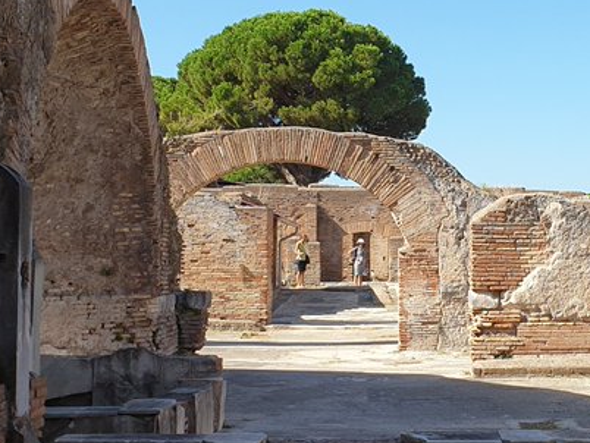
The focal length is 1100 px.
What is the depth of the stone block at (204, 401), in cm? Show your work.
Opposite edges: (204, 378), (204, 433)
True size ≈ 37.6 cm
Apparent size = 433 - 378 = 55 px
Depth = focal length × true size / apparent size = 1100 × 37.6 / 55 = 752.0 cm
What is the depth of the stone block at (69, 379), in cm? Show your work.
Opposite edges: (40, 373), (92, 373)
True size ≈ 35.0 cm
Apparent size = 92 - 40 = 52 px
Depth = focal length × true size / apparent size = 1100 × 35.0 / 52 = 740.4 cm
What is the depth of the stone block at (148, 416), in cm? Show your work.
Opposite edges: (118, 416), (186, 416)
True size ≈ 36.3 cm
Apparent size = 186 - 118 = 68 px
Depth = focal length × true size / apparent size = 1100 × 36.3 / 68 = 587.2 cm
